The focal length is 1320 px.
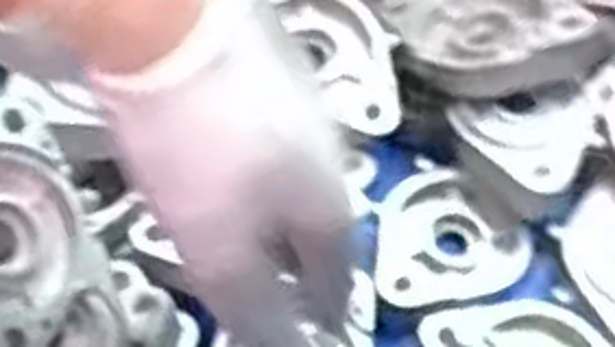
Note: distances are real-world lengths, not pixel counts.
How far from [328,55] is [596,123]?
129 millimetres

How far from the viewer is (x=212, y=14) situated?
335 mm

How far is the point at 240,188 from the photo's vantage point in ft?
1.17

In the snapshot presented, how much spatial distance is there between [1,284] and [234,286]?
0.13 metres

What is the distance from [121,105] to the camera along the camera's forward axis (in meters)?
0.34

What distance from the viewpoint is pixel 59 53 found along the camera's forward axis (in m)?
0.32

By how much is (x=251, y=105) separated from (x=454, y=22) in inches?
12.66

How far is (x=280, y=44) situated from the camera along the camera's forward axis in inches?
13.42

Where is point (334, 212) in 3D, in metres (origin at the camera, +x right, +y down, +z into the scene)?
(0.008, 0.011, 0.374)

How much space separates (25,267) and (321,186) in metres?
0.16

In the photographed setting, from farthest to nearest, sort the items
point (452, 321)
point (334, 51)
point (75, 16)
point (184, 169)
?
1. point (334, 51)
2. point (452, 321)
3. point (184, 169)
4. point (75, 16)

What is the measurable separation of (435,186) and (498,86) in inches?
2.16

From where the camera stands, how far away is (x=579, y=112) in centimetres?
62.5

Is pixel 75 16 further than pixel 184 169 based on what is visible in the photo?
No

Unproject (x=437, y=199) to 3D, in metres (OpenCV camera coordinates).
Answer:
(0.060, 0.012, 0.624)

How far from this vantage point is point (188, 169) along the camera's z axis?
34.8 centimetres

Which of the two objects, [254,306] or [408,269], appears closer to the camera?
[254,306]

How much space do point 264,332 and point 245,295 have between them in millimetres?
16

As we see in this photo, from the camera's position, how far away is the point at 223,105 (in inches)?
13.25

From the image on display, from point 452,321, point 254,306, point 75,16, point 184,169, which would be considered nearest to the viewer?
point 75,16

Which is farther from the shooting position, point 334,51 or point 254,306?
point 334,51

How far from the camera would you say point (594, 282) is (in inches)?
24.02

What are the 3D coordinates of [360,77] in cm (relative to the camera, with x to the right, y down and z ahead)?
(2.5, -4.5, 62.6)
